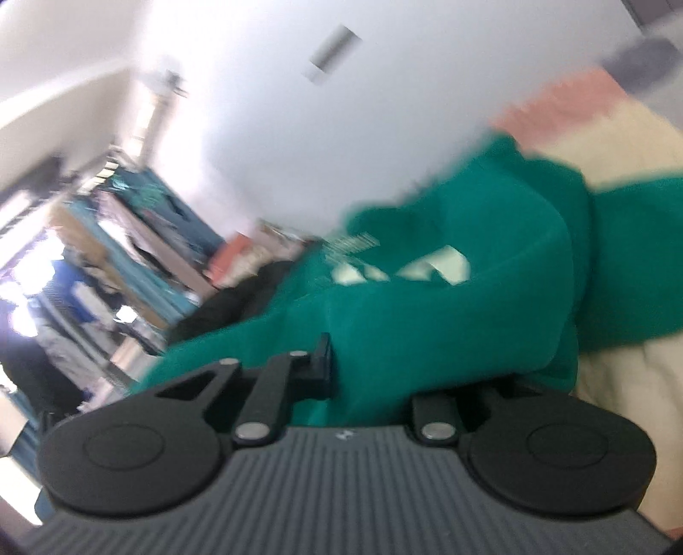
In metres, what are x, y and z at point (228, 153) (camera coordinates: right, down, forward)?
(-0.751, -0.695, 1.827)

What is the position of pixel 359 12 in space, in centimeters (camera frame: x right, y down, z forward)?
(5.3, -112.5, 110.0)

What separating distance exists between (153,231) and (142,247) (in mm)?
134

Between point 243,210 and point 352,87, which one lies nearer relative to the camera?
point 352,87

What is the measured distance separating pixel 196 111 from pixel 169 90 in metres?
0.25

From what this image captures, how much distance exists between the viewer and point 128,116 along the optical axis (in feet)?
5.55

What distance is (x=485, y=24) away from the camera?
0.97 meters

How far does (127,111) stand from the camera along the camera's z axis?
5.476ft

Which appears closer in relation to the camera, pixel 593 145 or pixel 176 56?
pixel 593 145

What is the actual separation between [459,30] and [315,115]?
0.84 m

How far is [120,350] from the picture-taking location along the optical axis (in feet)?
4.69

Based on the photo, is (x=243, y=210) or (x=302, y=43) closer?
(x=302, y=43)

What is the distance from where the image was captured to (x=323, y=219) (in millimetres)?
1953

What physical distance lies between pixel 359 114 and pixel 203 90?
0.97 meters

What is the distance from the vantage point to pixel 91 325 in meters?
1.31

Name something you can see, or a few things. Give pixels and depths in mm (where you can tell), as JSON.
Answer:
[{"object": "dark jacket", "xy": [226, 307], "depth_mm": 822}, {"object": "cream blanket", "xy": [619, 375]}]

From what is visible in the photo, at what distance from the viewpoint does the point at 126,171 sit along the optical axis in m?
1.84

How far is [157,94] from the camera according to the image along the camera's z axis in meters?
1.50
